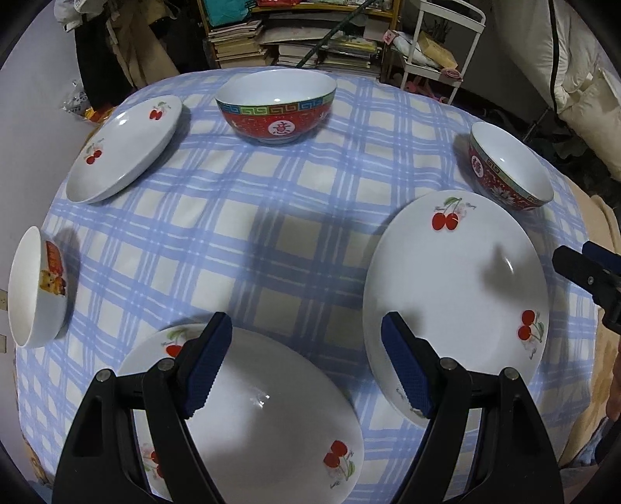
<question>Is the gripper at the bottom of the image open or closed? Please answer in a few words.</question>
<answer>The gripper is open.</answer>
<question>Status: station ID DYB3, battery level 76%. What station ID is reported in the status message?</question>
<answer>The reported station ID is DYB3.</answer>
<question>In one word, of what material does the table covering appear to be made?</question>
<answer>Fabric</answer>
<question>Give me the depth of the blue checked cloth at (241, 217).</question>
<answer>About 18.0 cm</answer>
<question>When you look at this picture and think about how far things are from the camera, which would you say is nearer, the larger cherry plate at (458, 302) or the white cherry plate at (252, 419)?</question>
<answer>The white cherry plate</answer>
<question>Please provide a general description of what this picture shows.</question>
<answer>The picture shows a gripper above a cloth-covered table set with several dishes, with assorted household items in the background.</answer>
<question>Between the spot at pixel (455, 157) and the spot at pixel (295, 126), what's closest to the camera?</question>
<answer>The spot at pixel (295, 126)</answer>
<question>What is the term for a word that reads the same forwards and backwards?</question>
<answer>Such a word is called a palindrome.</answer>
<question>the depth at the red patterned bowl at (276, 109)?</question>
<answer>About 15.3 cm</answer>
